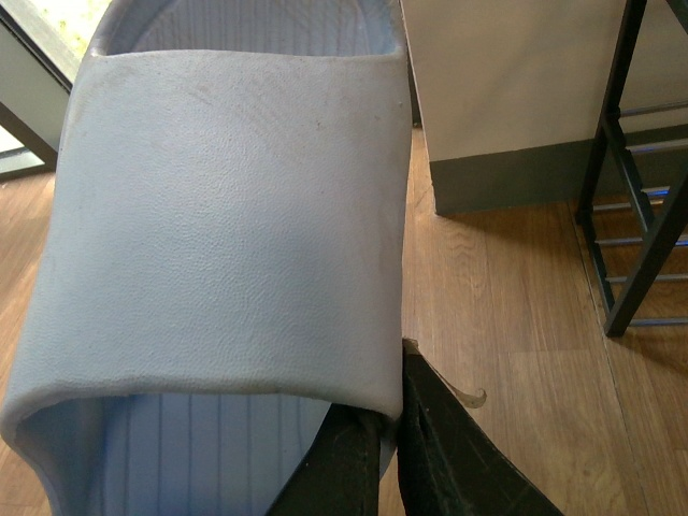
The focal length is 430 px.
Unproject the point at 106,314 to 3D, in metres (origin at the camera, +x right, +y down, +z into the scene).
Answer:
(-0.037, 0.008, 0.067)

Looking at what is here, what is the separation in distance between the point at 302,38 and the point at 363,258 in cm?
7.3

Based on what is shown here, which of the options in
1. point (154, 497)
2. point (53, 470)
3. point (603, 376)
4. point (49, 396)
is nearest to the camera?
point (49, 396)

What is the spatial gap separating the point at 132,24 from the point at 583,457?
0.61m

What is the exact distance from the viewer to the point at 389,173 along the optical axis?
0.09m

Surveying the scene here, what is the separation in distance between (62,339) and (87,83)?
0.05 m

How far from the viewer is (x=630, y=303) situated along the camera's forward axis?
1.581 ft

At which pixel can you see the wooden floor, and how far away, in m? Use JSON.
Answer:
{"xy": [515, 355], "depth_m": 0.595}

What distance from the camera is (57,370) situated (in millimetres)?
65

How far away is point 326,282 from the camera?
0.07 metres

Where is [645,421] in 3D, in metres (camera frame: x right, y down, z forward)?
(0.370, 0.194, 0.521)

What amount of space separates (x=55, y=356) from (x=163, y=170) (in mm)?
35

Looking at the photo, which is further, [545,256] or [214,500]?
[545,256]

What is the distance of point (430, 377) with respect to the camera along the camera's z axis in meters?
0.08

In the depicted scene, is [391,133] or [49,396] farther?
[391,133]

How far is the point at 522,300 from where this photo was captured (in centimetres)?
63.3

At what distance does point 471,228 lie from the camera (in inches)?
28.88

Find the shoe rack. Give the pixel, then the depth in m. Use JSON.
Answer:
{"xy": [622, 160], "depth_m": 0.459}

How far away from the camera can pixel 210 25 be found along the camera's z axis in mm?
116
